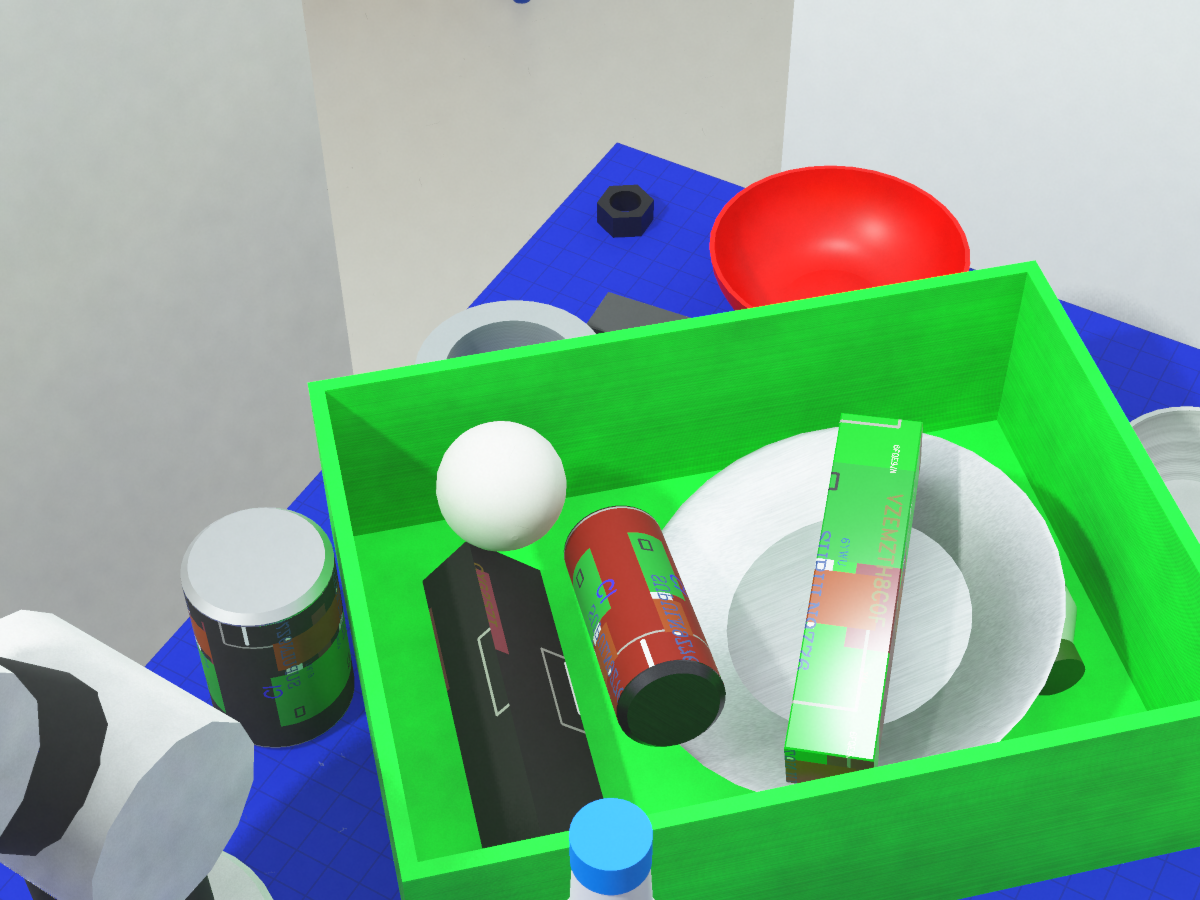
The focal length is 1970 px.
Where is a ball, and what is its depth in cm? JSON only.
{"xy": [501, 486], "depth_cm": 97.4}
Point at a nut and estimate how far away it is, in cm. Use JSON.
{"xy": [621, 203], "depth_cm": 128.5}
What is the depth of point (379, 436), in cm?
104.5
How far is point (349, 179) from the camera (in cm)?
266.1
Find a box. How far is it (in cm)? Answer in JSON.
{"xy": [509, 696], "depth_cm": 94.8}
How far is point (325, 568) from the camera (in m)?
0.946
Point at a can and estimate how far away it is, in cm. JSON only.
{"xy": [643, 628], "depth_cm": 93.4}
